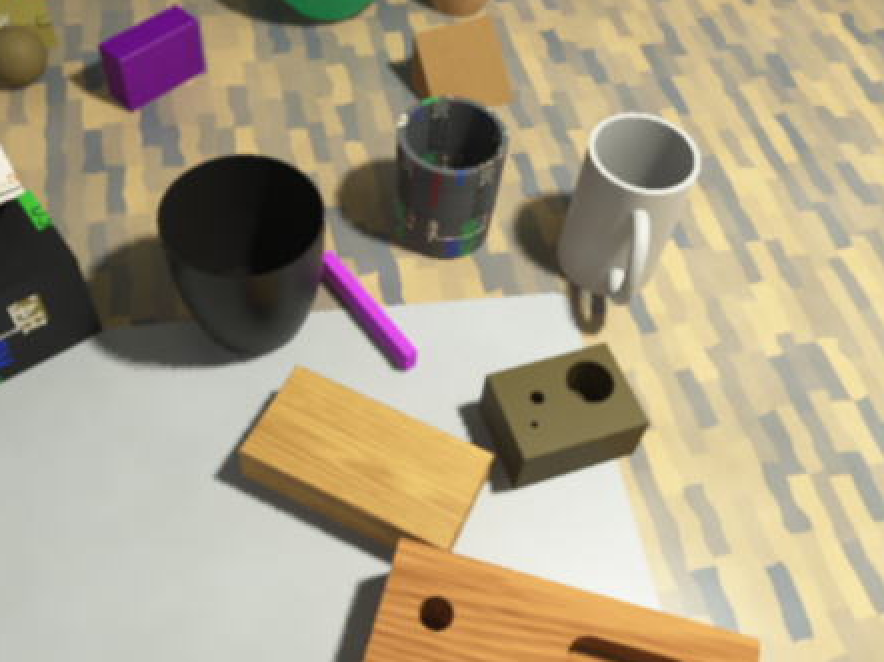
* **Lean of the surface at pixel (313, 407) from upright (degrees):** 90
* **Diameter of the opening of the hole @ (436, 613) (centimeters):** 1.7
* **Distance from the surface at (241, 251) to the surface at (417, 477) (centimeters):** 19.4
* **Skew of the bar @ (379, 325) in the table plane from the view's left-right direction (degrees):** 52
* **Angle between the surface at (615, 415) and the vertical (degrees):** 90
